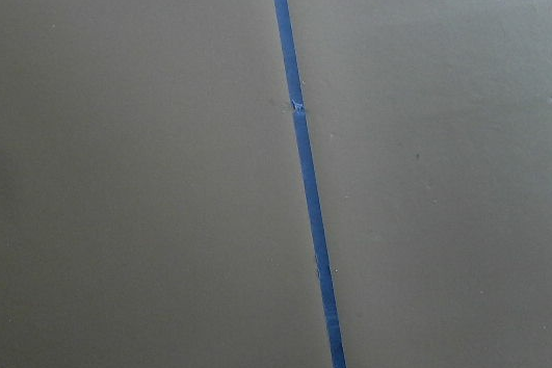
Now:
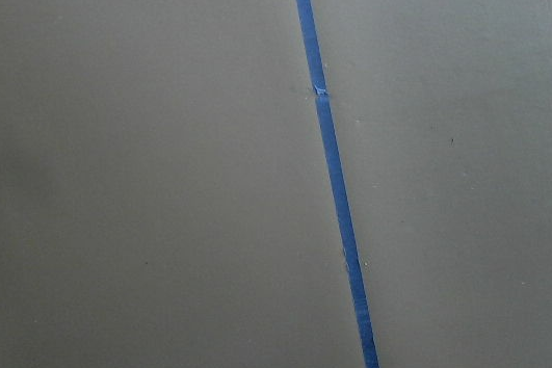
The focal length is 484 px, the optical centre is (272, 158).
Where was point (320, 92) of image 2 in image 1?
[297, 106]
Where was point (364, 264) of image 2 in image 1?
[334, 271]
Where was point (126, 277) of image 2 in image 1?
[103, 278]
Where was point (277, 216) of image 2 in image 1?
[253, 223]
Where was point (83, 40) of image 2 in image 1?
[74, 48]
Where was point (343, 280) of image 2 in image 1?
[314, 285]
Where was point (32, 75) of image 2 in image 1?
[23, 79]
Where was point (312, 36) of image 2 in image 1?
[291, 55]
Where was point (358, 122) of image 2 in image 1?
[331, 135]
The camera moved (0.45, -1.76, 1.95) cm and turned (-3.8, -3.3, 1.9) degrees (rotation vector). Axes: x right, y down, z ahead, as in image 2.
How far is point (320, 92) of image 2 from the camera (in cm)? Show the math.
In image 1: (297, 106)
Lens distortion: small
Without the rotation = (297, 106) rotated by (3.8, 3.3, -1.9) degrees = (323, 72)
Parallax in y = 72 − 92 = -20 px
Pixels from centre = 72 − 158 = -86 px
Depth = (focal length × move down − pixels from centre × move ahead) / parallax = (484 × (-1.76) − (-86) × 1.95) / (-20) = (-851.84 − (-167.7)) / (-20) = -684.14 / (-20) = 34.2 cm
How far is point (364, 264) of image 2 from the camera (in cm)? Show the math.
In image 1: (334, 271)
Lens distortion: small
Without the rotation = (334, 271) rotated by (3.8, 3.3, -1.9) degrees = (365, 236)
Parallax in y = 236 − 264 = -28 px
Pixels from centre = 236 − 158 = 78 px
Depth = (focal length × move down − pixels from centre × move ahead) / parallax = (484 × (-1.76) − 78 × 1.95) / (-28) = (-851.84 − 152.1) / (-28) = -1003.94 / (-28) = 35.9 cm
